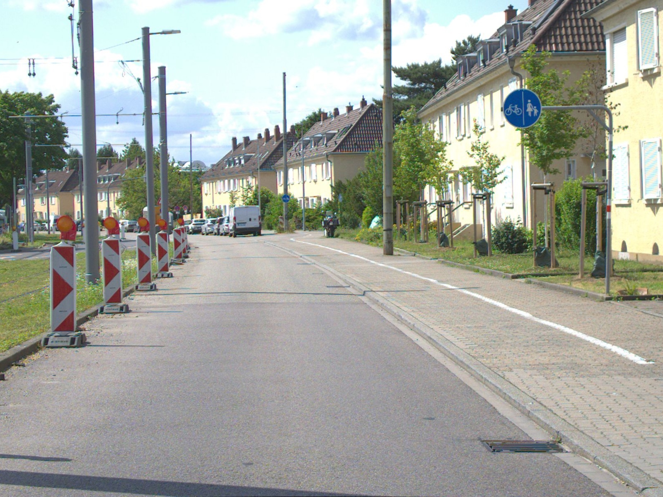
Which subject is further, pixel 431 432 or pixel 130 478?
pixel 431 432

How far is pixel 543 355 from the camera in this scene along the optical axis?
14439 mm

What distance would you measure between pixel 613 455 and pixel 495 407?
2.53 m

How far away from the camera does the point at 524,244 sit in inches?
1685

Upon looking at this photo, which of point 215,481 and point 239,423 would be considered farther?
point 239,423

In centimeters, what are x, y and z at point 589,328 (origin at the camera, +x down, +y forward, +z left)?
(96, 1732, -313)

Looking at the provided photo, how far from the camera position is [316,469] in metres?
8.62

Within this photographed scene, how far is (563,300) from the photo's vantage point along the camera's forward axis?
72.0ft

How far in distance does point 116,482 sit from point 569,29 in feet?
133

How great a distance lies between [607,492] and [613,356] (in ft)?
21.3

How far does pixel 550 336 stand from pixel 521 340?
1.95 ft

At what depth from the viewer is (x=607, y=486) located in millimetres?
8119

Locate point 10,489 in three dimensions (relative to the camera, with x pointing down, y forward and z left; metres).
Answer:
(1.34, 7.95, 1.80)

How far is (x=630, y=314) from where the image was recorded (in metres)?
19.1

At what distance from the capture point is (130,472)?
8.49 m

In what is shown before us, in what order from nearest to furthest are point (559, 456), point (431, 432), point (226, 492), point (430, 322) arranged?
point (226, 492), point (559, 456), point (431, 432), point (430, 322)

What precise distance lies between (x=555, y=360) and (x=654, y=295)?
7852mm

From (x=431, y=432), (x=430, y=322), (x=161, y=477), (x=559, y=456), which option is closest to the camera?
(x=161, y=477)

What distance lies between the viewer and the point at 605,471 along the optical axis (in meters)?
8.57

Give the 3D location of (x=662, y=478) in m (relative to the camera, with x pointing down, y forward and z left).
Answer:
(1.30, 8.12, -1.88)

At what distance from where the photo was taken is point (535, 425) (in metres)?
10.7

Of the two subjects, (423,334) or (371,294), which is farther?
(371,294)

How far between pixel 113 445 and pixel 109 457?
1.70ft
